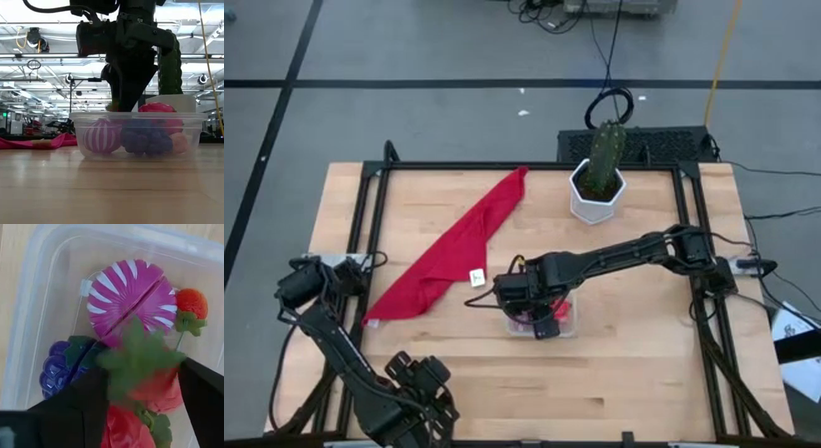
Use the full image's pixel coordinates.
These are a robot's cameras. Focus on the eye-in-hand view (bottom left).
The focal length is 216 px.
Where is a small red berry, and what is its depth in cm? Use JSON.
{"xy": [192, 304], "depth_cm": 13.7}
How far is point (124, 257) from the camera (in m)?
0.152
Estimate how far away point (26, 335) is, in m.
0.162
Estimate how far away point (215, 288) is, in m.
0.156
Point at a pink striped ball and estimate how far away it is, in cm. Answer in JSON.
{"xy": [129, 295], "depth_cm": 11.8}
